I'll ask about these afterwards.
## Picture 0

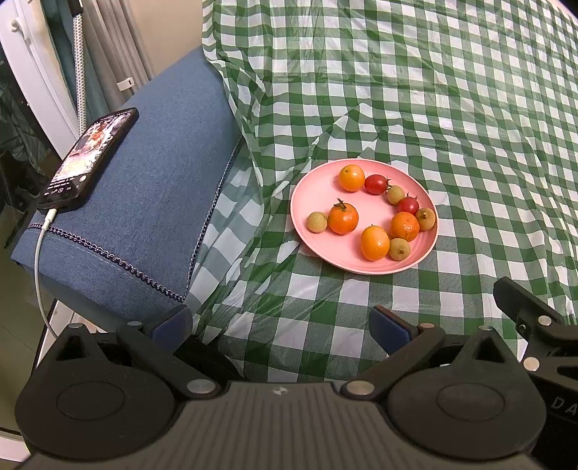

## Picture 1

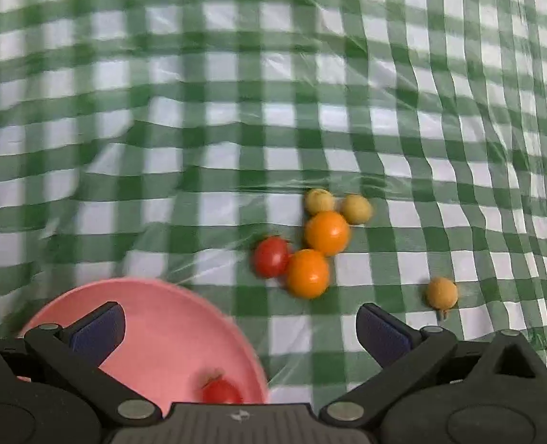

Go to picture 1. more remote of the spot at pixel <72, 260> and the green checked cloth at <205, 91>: The green checked cloth at <205, 91>.
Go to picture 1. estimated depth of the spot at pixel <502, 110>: 38.7 centimetres.
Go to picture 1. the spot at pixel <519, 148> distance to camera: 38.2 centimetres.
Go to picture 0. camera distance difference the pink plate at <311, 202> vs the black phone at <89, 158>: 15.3 centimetres.
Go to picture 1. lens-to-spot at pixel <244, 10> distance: 33.9 centimetres.
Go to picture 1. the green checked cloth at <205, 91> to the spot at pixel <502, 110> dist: 38.3 centimetres.
